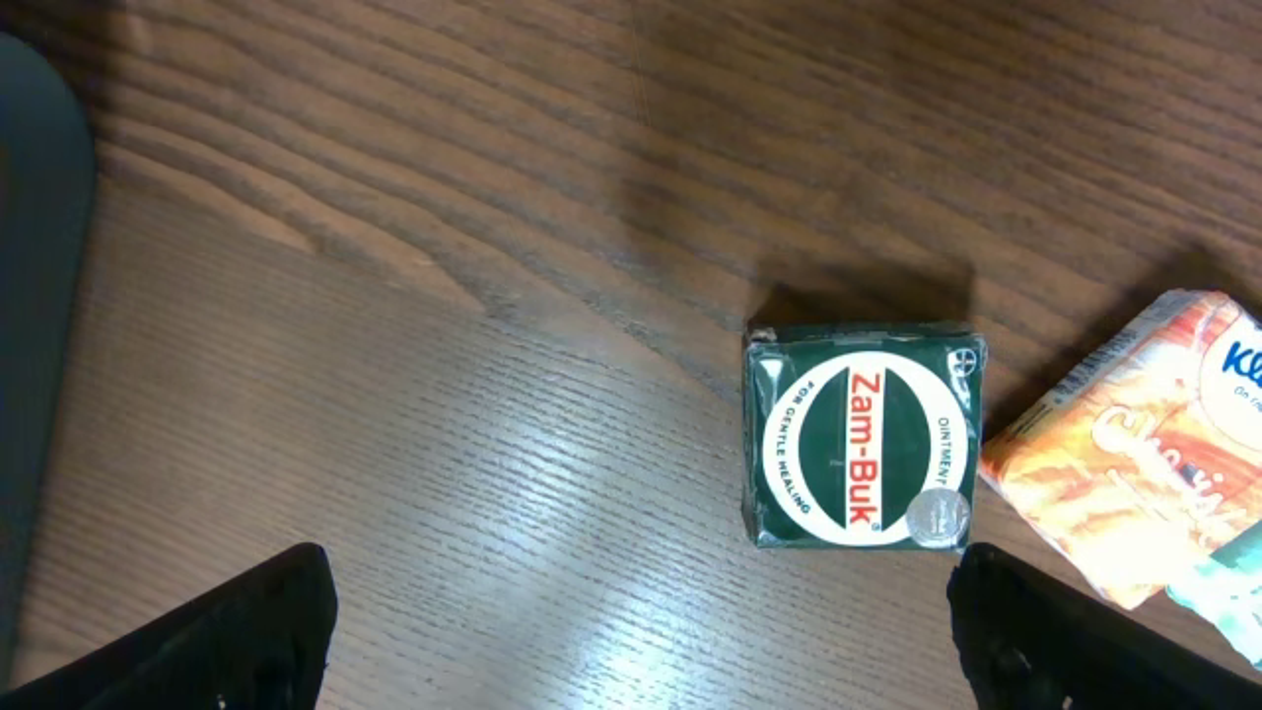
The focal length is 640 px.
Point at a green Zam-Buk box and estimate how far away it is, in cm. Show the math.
Position in the image: (860, 391)
Edges: (746, 436), (979, 436)
Span in the image = 979 - 746 = 233 px
Actual span ≈ 6.2 cm
Depth = focal length · actual span / span in the image = 640 · 6.2 / 233 = 17.0 cm
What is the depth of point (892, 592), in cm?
20.9
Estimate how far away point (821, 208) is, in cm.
18.9
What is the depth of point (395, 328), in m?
0.21
